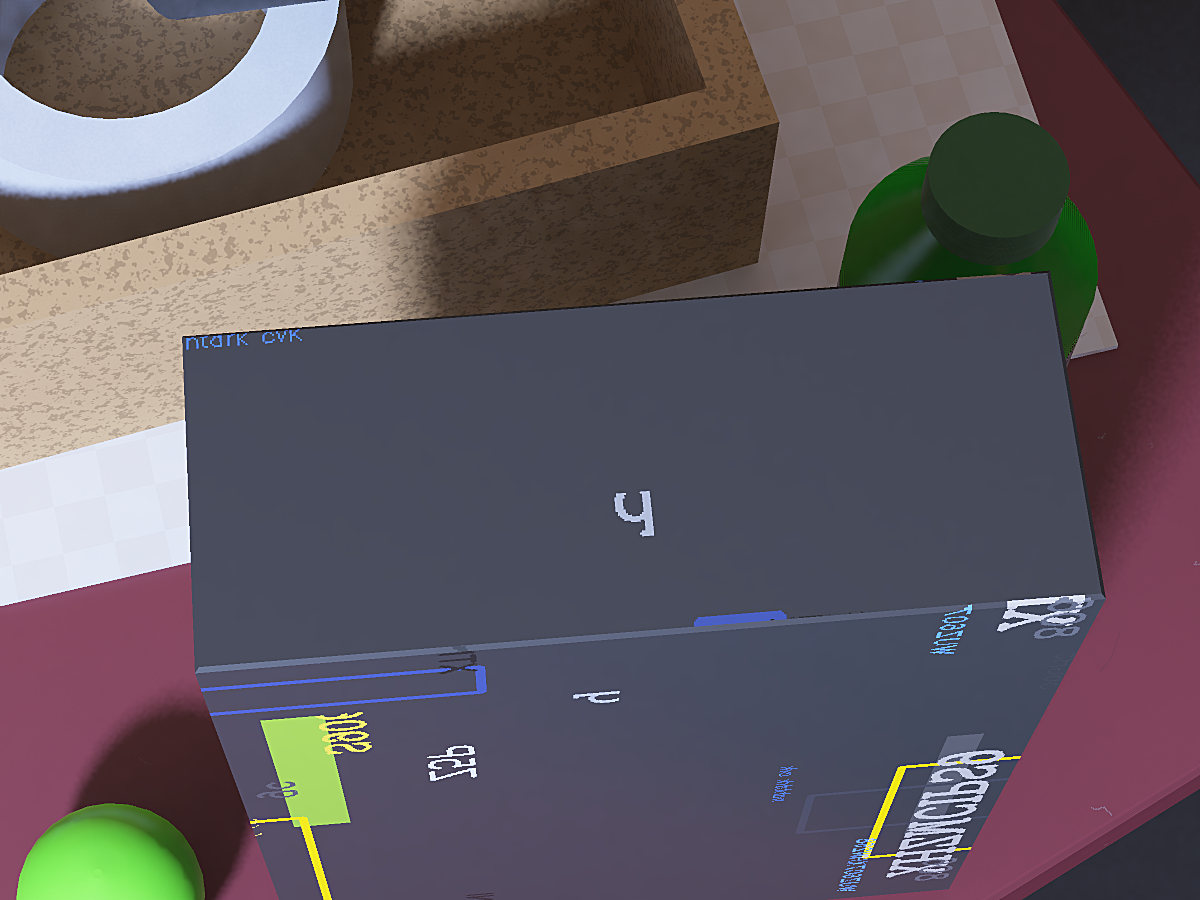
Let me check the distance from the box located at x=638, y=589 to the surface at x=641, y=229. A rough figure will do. I get 230 millimeters.
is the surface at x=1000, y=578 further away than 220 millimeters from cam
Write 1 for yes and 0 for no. 1
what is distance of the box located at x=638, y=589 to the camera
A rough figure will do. Estimated at 484 millimeters.
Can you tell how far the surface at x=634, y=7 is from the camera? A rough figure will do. I'd say 735 millimeters.
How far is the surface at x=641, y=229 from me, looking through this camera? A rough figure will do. Its depth is about 700 millimeters.
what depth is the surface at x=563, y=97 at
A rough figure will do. The depth is 754 millimeters.
